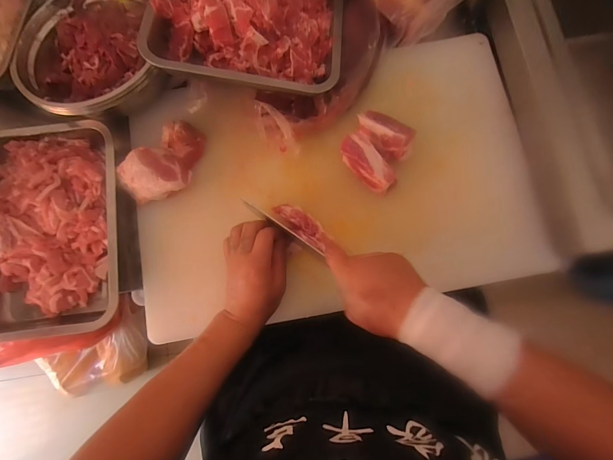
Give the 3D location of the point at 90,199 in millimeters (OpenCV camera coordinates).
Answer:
(-331, -47, 504)

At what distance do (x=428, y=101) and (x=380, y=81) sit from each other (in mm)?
85

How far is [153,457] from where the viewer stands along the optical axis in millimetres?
300

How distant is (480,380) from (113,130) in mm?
622

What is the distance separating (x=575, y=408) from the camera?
11.54 inches

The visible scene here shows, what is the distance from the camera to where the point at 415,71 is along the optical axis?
1.733ft

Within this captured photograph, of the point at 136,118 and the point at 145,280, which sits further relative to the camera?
the point at 136,118

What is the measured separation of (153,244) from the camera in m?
0.49

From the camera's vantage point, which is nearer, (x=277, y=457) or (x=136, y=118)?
(x=277, y=457)

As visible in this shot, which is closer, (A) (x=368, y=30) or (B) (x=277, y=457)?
(B) (x=277, y=457)

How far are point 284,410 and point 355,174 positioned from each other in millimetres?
332

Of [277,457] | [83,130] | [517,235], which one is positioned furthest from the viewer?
[83,130]

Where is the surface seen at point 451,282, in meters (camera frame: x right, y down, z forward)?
(0.214, 0.078, 0.486)

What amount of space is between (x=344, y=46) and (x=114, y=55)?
1.119 ft

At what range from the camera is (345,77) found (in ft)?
1.61

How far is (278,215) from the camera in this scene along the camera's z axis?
0.48 meters

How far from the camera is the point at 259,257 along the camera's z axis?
1.371ft

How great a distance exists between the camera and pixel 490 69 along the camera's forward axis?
526 millimetres

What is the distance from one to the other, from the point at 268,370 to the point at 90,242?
324 mm

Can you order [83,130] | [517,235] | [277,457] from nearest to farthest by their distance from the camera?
[277,457] < [517,235] < [83,130]

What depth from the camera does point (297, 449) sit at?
24.9cm

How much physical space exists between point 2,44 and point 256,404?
628 mm

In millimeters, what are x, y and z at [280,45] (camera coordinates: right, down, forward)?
(-36, -257, 456)
